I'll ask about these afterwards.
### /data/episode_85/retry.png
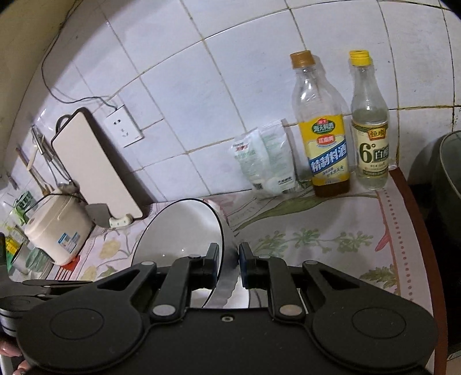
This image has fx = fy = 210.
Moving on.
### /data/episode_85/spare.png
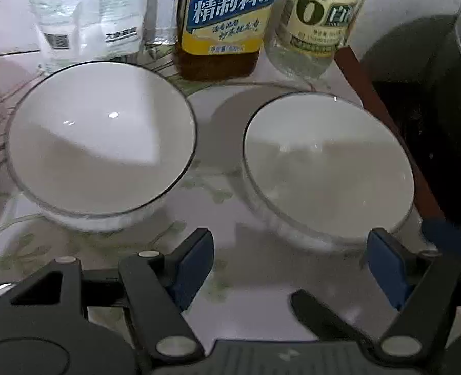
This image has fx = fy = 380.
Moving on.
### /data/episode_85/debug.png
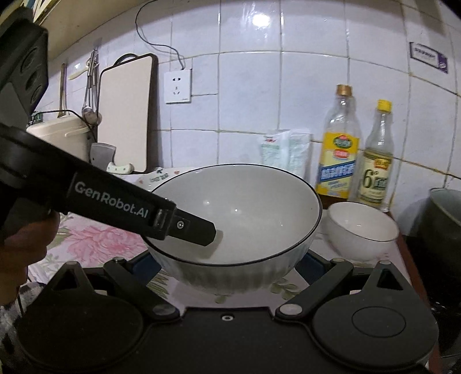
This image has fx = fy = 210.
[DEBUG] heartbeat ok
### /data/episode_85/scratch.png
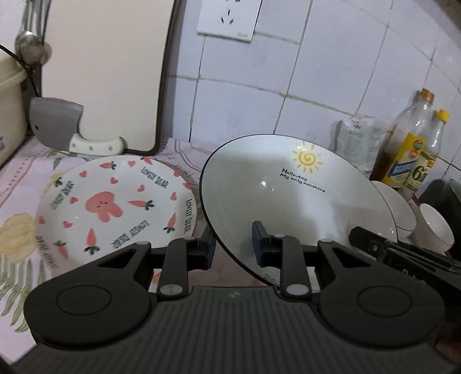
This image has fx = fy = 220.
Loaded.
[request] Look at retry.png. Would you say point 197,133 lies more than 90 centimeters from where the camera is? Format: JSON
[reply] {"result": false}
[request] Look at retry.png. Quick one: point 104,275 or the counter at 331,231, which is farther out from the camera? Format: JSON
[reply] {"result": "point 104,275"}
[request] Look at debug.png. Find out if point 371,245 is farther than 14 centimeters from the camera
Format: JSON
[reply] {"result": true}
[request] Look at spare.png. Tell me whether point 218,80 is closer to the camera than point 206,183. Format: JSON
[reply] {"result": false}
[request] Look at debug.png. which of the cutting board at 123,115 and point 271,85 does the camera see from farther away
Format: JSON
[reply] {"result": "cutting board at 123,115"}
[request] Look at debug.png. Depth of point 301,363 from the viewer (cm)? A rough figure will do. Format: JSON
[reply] {"result_cm": 4}
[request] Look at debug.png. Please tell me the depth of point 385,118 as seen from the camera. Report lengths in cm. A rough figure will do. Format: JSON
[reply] {"result_cm": 33}
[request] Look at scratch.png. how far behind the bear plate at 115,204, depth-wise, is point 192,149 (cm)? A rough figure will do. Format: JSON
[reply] {"result_cm": 13}
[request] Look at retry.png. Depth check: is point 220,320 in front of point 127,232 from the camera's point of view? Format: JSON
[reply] {"result": true}
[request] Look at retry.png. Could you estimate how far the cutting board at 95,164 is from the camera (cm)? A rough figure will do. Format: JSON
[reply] {"result_cm": 53}
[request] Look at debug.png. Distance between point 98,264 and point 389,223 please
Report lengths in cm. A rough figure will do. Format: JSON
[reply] {"result_cm": 44}
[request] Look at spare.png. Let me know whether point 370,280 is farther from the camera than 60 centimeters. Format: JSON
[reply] {"result": false}
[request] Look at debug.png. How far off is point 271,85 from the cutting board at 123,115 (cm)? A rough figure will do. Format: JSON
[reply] {"result_cm": 45}
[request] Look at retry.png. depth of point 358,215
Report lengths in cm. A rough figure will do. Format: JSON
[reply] {"result_cm": 33}
